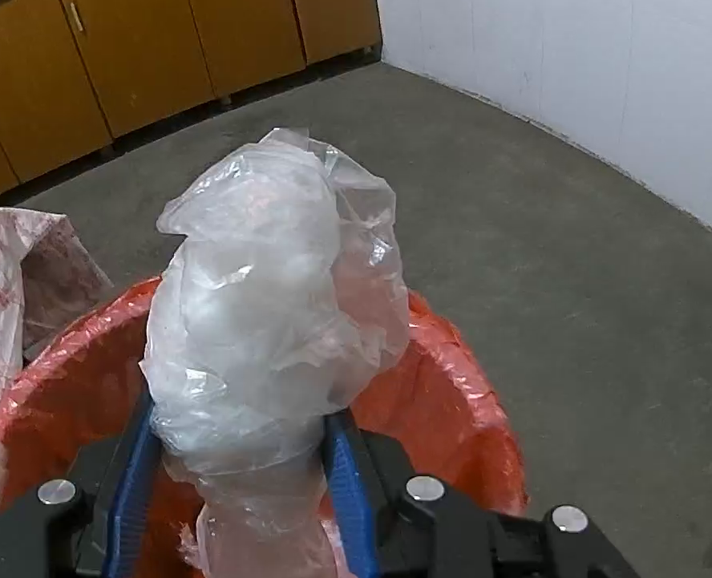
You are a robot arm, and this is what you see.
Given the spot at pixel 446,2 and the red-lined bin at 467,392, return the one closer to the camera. The red-lined bin at 467,392.
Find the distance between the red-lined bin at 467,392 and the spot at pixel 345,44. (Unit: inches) 75.3 in.
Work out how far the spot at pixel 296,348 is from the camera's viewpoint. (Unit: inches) 3.7 in.
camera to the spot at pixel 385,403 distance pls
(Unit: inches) 12.0 in.
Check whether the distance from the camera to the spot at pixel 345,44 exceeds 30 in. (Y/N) Y.
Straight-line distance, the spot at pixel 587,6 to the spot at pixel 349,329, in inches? 54.1 in.
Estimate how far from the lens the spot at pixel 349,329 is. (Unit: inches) 3.9 in.
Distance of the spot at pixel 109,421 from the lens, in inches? 11.3 in.
